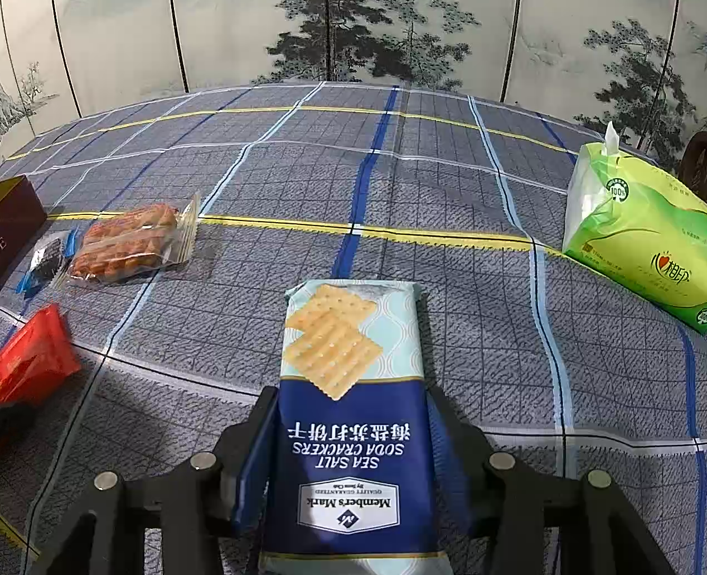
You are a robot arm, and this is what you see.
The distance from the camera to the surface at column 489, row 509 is 6 cm.
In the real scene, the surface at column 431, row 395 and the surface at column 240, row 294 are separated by 10 cm, point to point.
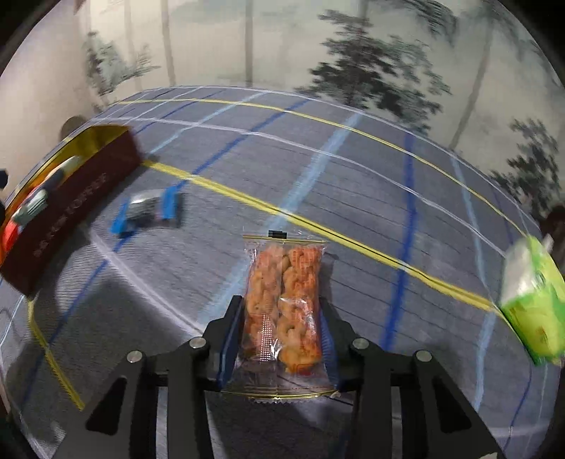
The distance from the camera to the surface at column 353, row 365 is 7 cm.
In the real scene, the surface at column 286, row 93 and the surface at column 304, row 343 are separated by 48 cm, point to point.
